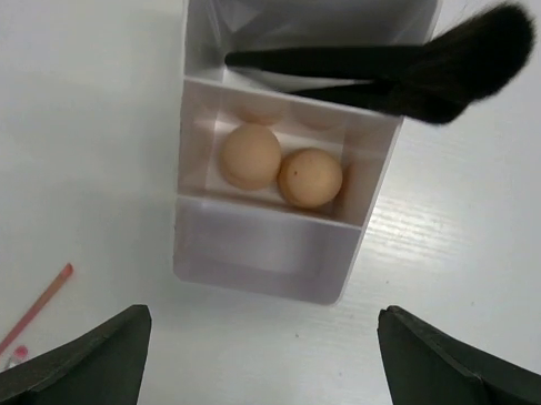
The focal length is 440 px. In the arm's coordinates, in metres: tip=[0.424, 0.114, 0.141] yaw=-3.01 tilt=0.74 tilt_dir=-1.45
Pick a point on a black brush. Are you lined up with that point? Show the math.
Black brush: pixel (386, 71)
Where the gripper would land, going straight down: (263, 254)
Offset right in the picture ≈ 0.049 m
Offset up in the picture ≈ 0.088 m
Picture right, in the arm's axes = (cos(yaw), sin(yaw)) = (cos(-3.01), sin(-3.01)) = (-0.991, -0.131)
Picture up, in the arm's axes = (-sin(yaw), cos(yaw)) = (0.131, -0.991)
Move = offset right * picture right + offset up * picture up = 0.049 * (-0.991, -0.131) + 0.088 * (0.131, -0.991) = (-0.037, -0.094) m
Target = tip + move = (0.424, 0.114) + (-0.037, -0.094) = (0.387, 0.020) m
Length of the move = sqrt((-0.037)^2 + (-0.094)^2) = 0.101 m
Lined up (within 0.02 m)? 0.101 >= 0.02, so no
